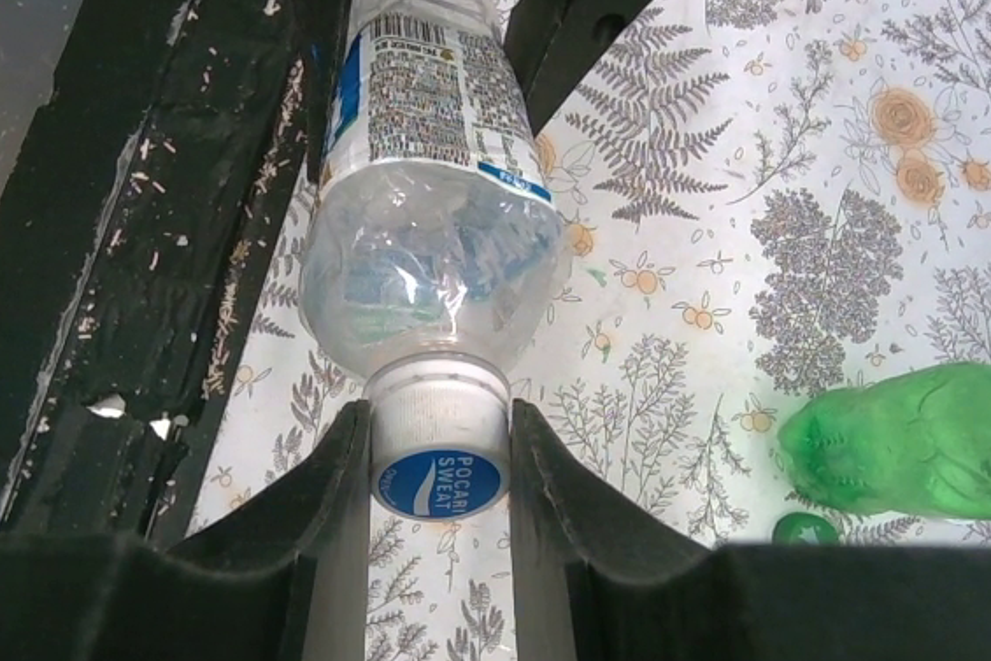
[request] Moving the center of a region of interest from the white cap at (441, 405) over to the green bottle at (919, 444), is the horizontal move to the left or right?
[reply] right
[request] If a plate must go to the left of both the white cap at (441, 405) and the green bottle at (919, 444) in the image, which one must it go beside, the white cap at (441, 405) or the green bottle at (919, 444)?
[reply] the white cap
